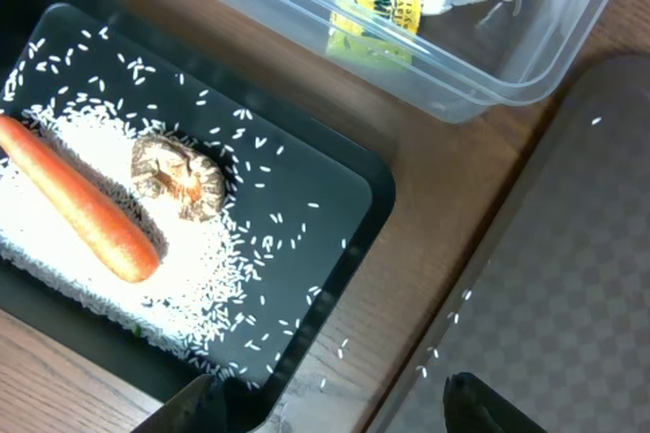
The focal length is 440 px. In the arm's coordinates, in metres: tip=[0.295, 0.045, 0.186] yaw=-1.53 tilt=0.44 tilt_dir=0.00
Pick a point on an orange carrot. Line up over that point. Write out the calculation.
Orange carrot: pixel (115, 240)
Spot straight below the gripper: (329, 288)
Gap right in the image ≈ -0.129 m
Gap up in the image ≈ 0.031 m
Image right, in the arm's axes = (cos(yaw), sin(yaw)) = (cos(-1.53), sin(-1.53)) = (0.041, -0.999)
Image up, in the arm's axes = (-sin(yaw), cos(yaw)) = (0.999, 0.041)
Move = gap right × image right + gap up × image up = -0.129 × (0.041, -0.999) + 0.031 × (0.999, 0.041) = (0.026, 0.130) m
Goal = tip + move = (0.295, 0.045) + (0.026, 0.130) = (0.321, 0.175) m
Distance to move = √(0.026² + 0.130²) = 0.133 m
Lined up before moving (within 0.02 m)? 0.133 ≥ 0.02, so no
